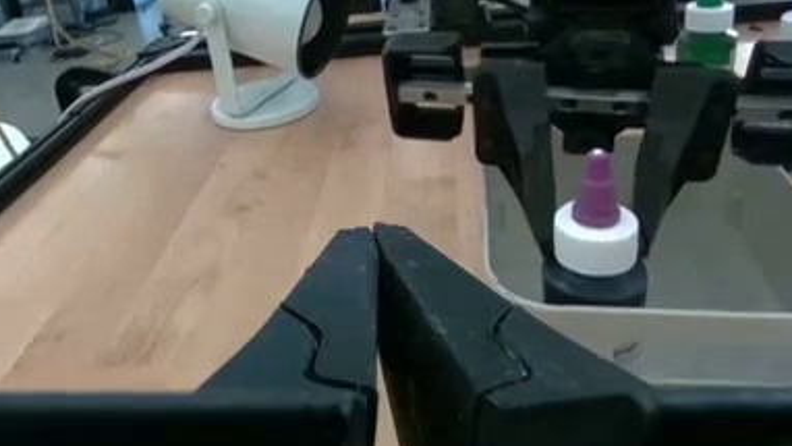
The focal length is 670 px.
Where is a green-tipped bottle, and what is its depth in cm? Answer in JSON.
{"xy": [705, 44], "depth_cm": 45.2}
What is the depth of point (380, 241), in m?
0.099
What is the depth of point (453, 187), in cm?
47.3
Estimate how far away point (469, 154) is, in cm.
51.4
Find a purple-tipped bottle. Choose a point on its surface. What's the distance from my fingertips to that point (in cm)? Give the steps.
Where the fingertips would meet: pixel (366, 243), depth ≈ 11.0 cm
Purple-tipped bottle: pixel (596, 274), depth ≈ 23.4 cm
Ahead = object depth - fingertip depth = 23.4 - 11.0 = 12.4 cm
Right of the fingertips ≈ 9.2 cm
Down from the fingertips ≈ 3.3 cm
Straight-line distance = √(ahead² + right² + down²) = √(12.4² + 9.2² + 3.3²) = 15.8 cm
